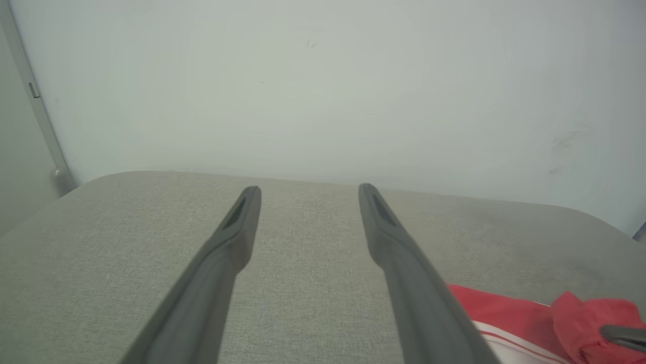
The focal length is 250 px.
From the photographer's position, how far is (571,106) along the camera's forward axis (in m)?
0.632

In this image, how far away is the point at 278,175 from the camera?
27.50 inches

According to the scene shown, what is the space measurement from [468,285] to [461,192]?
0.505 meters

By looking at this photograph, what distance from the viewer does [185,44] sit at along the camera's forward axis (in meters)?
0.552

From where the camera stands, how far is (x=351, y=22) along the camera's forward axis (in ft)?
1.779

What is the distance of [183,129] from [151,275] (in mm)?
467

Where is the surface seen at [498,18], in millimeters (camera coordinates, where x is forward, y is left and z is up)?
(544, -400, 348)

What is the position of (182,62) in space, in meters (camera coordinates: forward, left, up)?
(0.569, 0.324, 0.254)

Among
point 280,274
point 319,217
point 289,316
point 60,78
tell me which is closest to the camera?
point 289,316

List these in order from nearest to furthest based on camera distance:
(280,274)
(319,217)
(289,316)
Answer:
1. (289,316)
2. (280,274)
3. (319,217)

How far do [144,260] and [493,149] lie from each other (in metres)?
0.811

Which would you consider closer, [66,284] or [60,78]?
[66,284]

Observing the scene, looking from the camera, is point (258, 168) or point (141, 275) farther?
point (258, 168)

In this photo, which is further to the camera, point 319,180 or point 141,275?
point 319,180

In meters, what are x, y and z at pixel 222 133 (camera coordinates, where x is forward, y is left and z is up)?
(0.644, 0.261, 0.102)

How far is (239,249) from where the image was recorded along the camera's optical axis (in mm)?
76

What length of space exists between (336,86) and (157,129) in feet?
1.570

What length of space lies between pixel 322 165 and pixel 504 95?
19.63 inches

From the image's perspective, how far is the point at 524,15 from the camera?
0.542 meters

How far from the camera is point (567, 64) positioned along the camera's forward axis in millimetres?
586

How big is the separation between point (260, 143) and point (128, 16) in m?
0.395

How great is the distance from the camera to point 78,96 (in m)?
0.600

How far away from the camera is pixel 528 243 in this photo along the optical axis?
15.42 inches
